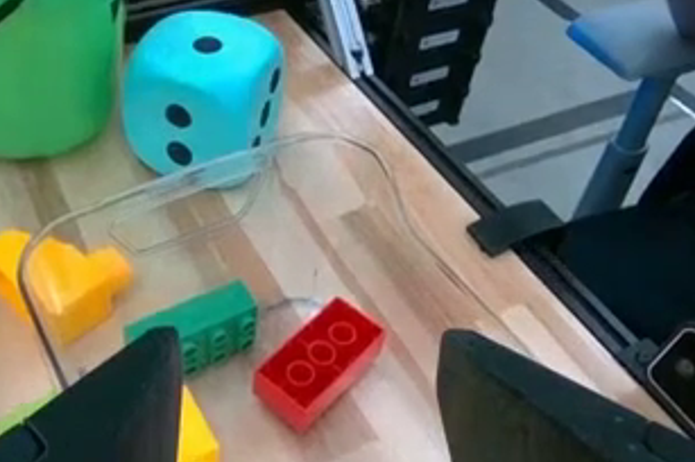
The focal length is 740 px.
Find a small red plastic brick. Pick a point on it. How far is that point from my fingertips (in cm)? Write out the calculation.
Where the fingertips would meet: pixel (319, 366), depth ≈ 11.0 cm
Small red plastic brick: pixel (318, 363), depth ≈ 35.1 cm
Ahead = object depth − fingertip depth = 35.1 − 11.0 = 24.1 cm
Right of the fingertips ≈ 2.2 cm
Down from the fingertips ≈ 4.1 cm
Distance = √(ahead² + right² + down²) = √(24.1² + 2.2² + 4.1²) = 24.5 cm
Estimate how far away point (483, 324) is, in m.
0.405
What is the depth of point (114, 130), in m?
0.502
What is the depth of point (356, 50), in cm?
56.1
